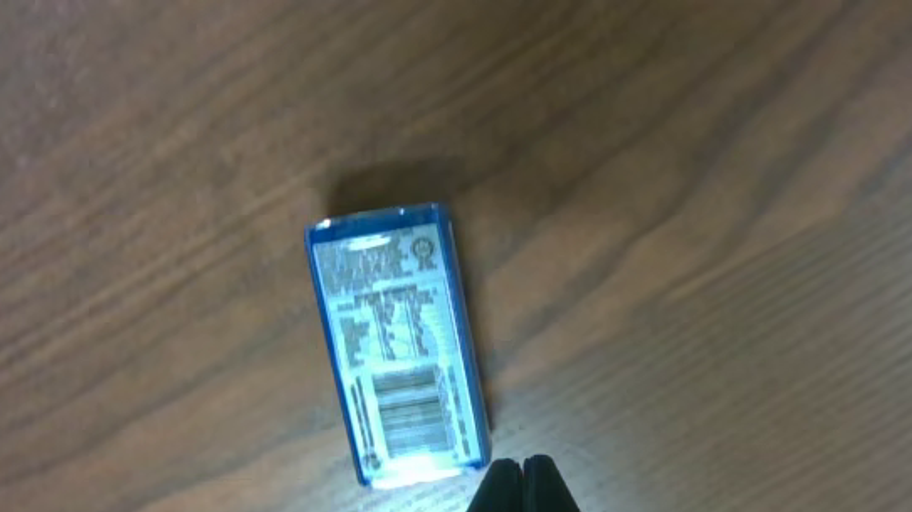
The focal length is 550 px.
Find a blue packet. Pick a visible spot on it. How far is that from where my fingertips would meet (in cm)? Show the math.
Where the fingertips would meet: at (512, 499), depth ≈ 9.5 cm
Blue packet: at (382, 252), depth ≈ 14.6 cm
Ahead = object depth - fingertip depth = 14.6 - 9.5 = 5.1 cm
Right of the fingertips ≈ -3.5 cm
Down from the fingertips ≈ -4.7 cm
Distance = sqrt(ahead^2 + right^2 + down^2) = sqrt(5.1^2 + (-3.5)^2 + (-4.7)^2) = 7.8 cm
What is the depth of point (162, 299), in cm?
17.2
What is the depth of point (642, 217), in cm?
16.8
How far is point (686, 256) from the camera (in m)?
0.170
